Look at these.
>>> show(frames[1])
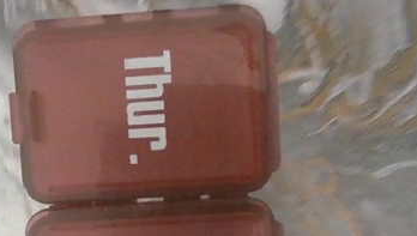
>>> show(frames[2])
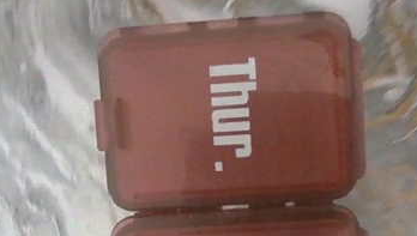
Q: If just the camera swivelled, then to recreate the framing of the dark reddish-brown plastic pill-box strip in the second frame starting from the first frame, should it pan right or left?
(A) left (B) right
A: A
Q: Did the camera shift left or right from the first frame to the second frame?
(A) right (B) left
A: B
